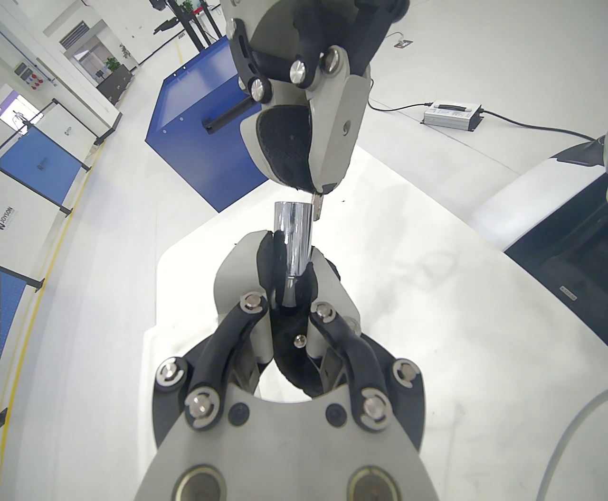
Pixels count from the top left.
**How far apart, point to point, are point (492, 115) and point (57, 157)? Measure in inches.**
225.1 in

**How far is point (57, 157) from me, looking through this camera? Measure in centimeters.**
358.2 cm

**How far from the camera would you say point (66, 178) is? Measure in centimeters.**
360.5 cm

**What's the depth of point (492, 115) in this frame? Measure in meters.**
1.140 m

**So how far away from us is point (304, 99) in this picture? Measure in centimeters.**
10.4 cm

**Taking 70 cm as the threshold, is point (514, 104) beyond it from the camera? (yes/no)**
Yes

